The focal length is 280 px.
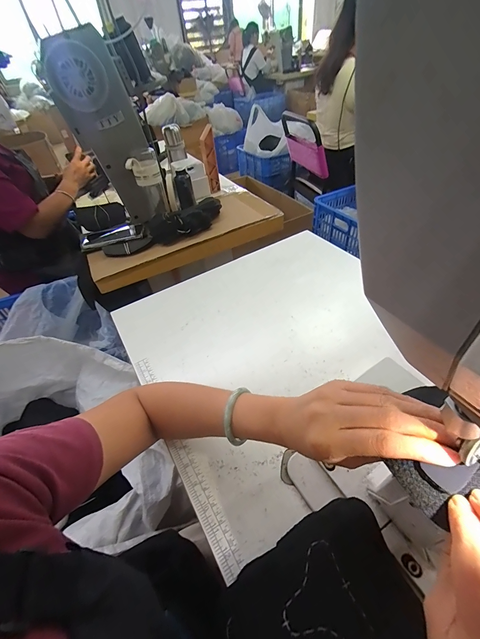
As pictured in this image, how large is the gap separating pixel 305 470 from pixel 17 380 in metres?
0.66

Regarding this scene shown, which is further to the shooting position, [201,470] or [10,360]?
[10,360]

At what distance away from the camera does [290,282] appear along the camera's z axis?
623mm

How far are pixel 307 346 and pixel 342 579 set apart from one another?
0.31 m

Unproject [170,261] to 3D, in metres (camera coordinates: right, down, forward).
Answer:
(-0.179, -0.150, 0.729)

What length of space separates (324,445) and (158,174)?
0.71 meters

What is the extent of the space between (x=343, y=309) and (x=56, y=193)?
3.199 feet

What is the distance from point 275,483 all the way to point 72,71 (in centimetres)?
78.6

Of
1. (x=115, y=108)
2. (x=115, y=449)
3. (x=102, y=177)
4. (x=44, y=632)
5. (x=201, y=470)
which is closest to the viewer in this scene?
(x=44, y=632)

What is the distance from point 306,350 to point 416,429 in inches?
11.83

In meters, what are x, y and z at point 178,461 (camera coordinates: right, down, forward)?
(-0.082, 0.189, 0.377)

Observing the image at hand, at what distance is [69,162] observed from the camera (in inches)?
38.66

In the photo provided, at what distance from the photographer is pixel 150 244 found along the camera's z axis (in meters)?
0.72

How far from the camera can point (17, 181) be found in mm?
874

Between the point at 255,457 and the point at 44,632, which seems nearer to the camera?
the point at 44,632

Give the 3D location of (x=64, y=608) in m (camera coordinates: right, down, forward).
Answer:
(-0.107, 0.177, 0.174)

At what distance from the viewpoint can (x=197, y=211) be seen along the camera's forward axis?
2.420 feet

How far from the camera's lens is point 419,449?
0.588 ft

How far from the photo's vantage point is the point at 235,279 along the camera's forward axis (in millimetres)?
618

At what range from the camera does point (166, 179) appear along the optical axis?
30.81 inches

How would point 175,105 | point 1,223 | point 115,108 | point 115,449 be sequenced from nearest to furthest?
point 115,449, point 115,108, point 1,223, point 175,105

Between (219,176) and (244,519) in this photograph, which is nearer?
(244,519)

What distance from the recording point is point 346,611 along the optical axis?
23.2 cm
